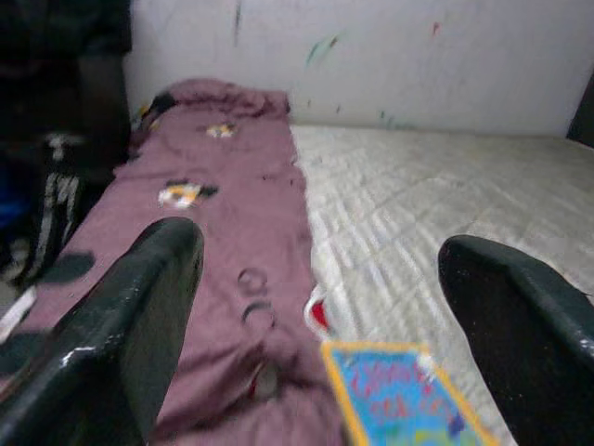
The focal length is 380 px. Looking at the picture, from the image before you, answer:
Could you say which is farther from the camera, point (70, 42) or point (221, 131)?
point (221, 131)

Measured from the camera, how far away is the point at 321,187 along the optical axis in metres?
0.978

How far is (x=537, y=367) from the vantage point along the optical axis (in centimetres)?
6.5

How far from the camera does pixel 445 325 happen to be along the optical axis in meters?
0.562

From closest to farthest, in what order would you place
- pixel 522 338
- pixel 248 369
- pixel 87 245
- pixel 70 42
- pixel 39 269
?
pixel 522 338 < pixel 248 369 < pixel 87 245 < pixel 70 42 < pixel 39 269

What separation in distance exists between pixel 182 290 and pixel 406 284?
60.1 centimetres

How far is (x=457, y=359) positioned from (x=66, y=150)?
1.167 meters

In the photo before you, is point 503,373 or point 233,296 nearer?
point 503,373

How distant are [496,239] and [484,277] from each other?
0.823 m

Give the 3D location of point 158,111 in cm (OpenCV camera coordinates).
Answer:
(-49.4, -39.3, 135.3)

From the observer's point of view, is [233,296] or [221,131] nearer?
[233,296]

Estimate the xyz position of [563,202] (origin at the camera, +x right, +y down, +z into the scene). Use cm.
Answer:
(73.1, -5.5, 102.7)

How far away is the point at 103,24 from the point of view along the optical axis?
993 mm

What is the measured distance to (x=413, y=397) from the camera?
0.432 meters

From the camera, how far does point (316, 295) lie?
1.809ft

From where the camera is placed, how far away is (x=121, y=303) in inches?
2.45

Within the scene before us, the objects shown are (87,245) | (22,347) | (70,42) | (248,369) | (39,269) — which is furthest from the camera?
(39,269)

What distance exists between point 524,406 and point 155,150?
3.534 ft

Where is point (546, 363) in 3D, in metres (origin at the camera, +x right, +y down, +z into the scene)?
(0.042, 0.024, 0.063)

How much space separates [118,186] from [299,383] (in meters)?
0.667

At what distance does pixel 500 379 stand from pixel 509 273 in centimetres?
2.2

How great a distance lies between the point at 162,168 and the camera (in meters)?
0.939

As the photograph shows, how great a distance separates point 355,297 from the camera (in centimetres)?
60.3
